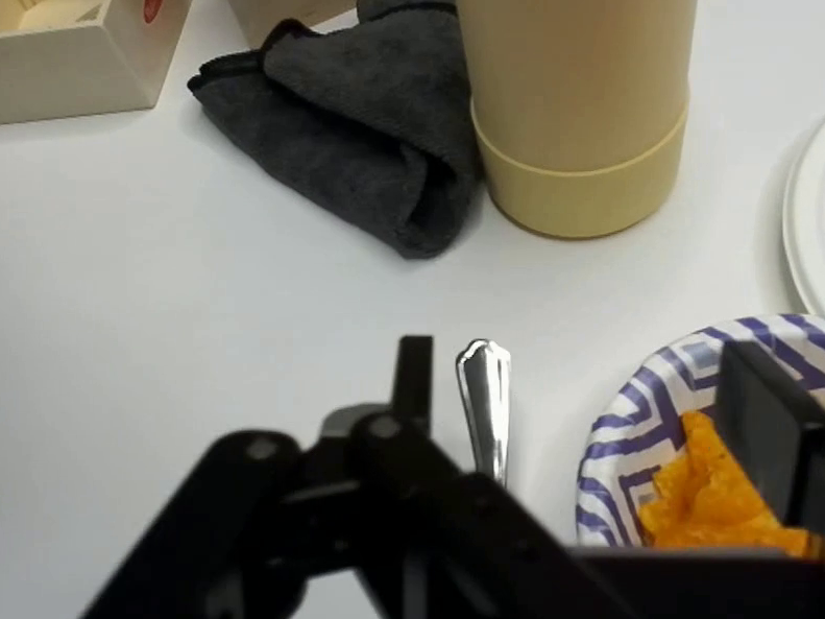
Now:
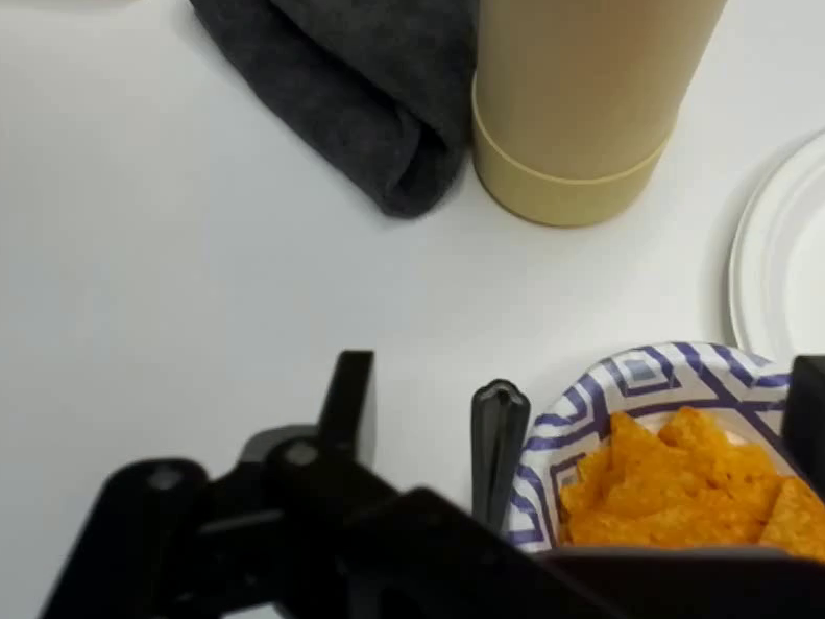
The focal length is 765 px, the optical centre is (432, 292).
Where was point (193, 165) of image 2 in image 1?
[209, 245]
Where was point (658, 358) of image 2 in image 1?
[721, 337]
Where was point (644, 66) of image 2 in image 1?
[630, 15]
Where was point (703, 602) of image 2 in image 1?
on the gripper
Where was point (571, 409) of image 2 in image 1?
[630, 407]
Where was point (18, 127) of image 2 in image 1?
[42, 240]
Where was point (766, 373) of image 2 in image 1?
out of view
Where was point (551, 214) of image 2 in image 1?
[577, 222]
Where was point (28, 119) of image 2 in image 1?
[52, 231]
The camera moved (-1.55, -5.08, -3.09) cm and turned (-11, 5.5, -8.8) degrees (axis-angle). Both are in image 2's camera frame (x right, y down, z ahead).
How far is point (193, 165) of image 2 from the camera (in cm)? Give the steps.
Match in image 1: (209, 245)
Lens distortion: small
Corrected for the turn = (209, 245) rotated by (11, -5.5, 8.8) degrees = (140, 48)
Shift in y = 48 − 165 = -117 px
Pixels from centre = 48 − 292 = -244 px
Depth = (focal length × move down − pixels from centre × move ahead) / shift = (765 × (-5.08) − (-244) × (-3.09)) / (-117) = (-3886.2 − 753.96) / (-117) = -4640.16 / (-117) = 39.7 cm
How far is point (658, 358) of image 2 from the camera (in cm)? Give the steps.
Match in image 1: (721, 337)
Lens distortion: small
Corrected for the turn = (721, 337) rotated by (11, -5.5, 8.8) degrees = (642, 228)
Shift in y = 228 − 358 = -130 px
Pixels from centre = 228 − 292 = -64 px
Depth = (focal length × move down − pixels from centre × move ahead) / shift = (765 × (-5.08) − (-64) × (-3.09)) / (-130) = (-3886.2 − 197.76) / (-130) = -4083.96 / (-130) = 31.4 cm
